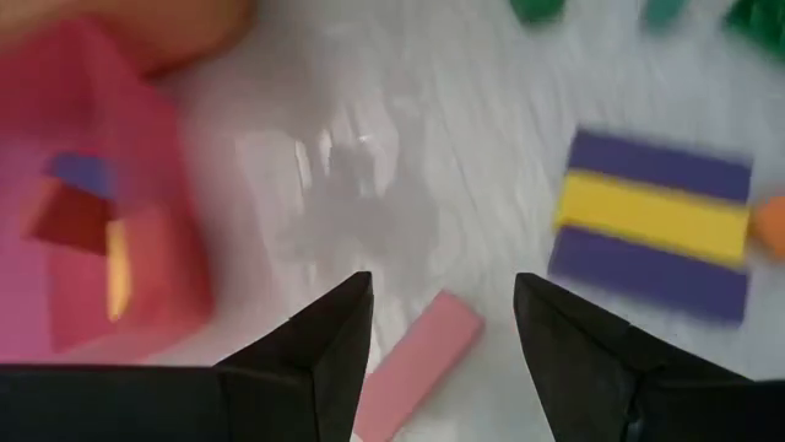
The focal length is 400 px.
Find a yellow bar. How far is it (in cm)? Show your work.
Location: (691, 225)
Edges: (648, 245), (661, 186)
Size in the image = √((661 - 648)² + (245 - 186)²) = 60 px
Physical size ≈ 2.8 cm
Distance from the camera = focal length · physical size / size in the image = 400 · 2.8 / 60 = 18.7 cm
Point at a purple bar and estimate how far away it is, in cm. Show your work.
Location: (626, 268)
Edges: (644, 298), (657, 250)
Size in the image = √((657 - 644)² + (298 - 250)²) = 50 px
Physical size ≈ 2.1 cm
Distance from the camera = focal length · physical size / size in the image = 400 · 2.1 / 50 = 16.8 cm
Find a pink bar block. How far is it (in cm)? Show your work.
Location: (445, 330)
Edges: (390, 352), (433, 389)
Size in the image = √((433 - 390)² + (389 - 352)²) = 57 px
Physical size ≈ 2.4 cm
Distance from the camera = focal length · physical size / size in the image = 400 · 2.4 / 57 = 16.8 cm
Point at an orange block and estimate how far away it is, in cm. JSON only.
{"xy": [762, 215], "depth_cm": 16.9}
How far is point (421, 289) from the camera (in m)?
0.202
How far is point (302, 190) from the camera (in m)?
0.232
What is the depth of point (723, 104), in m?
0.198
